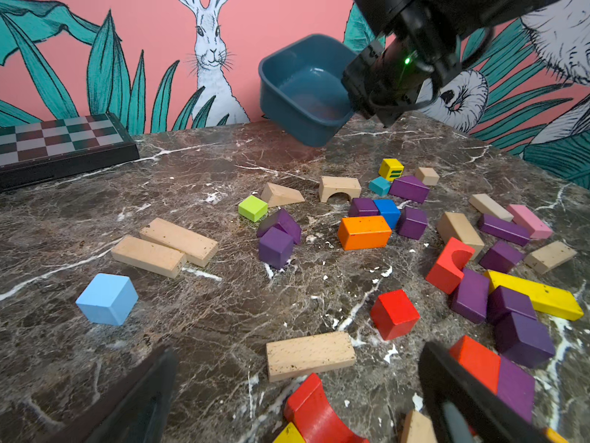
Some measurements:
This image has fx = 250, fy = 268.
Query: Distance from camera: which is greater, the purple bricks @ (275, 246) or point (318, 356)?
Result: The purple bricks @ (275, 246)
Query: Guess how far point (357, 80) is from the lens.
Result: 33.6 cm
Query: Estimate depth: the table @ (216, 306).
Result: 24.8 cm
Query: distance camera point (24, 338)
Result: 21.2 cm
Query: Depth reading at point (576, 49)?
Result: 51.1 cm
